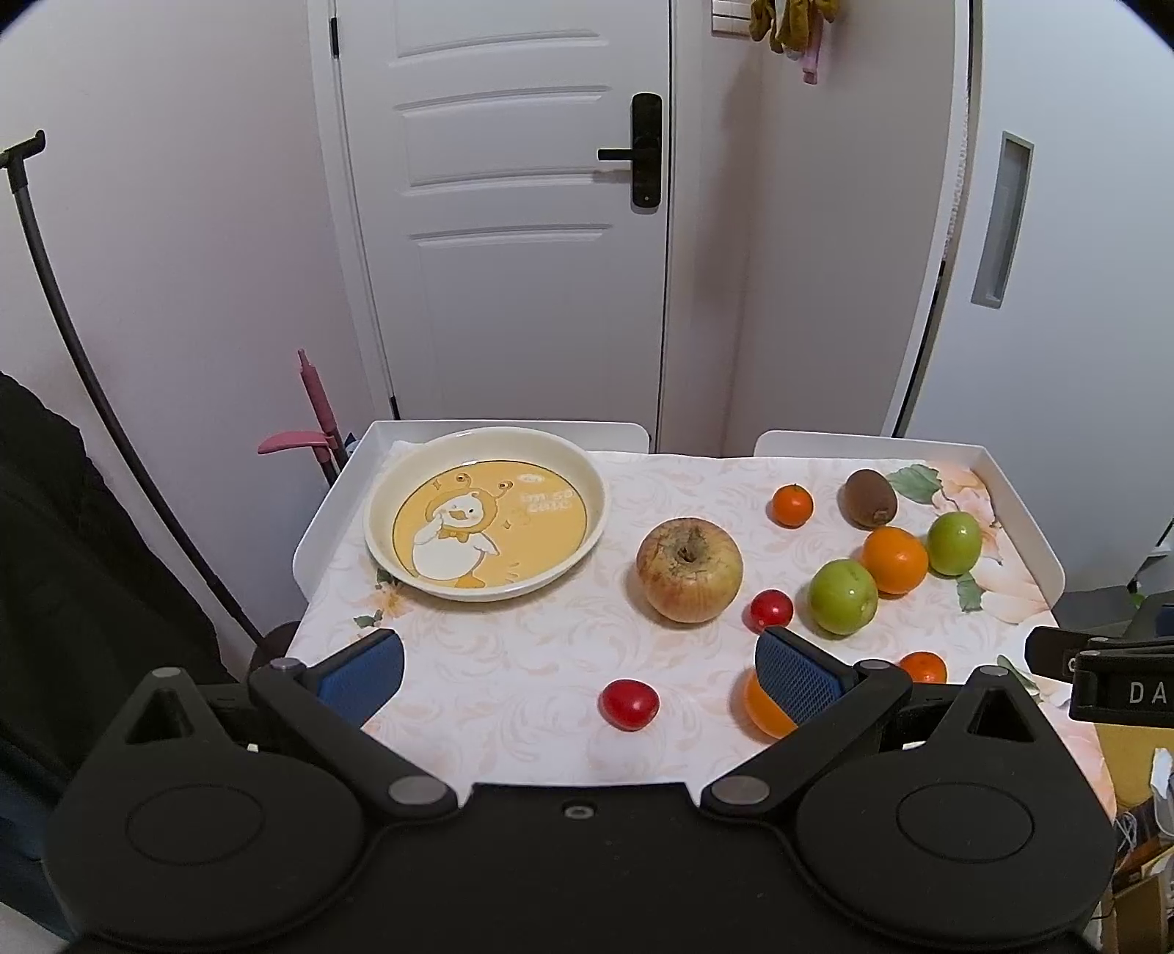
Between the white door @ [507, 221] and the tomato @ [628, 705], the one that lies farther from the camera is the white door.
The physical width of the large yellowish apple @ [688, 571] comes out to 7.2 cm.
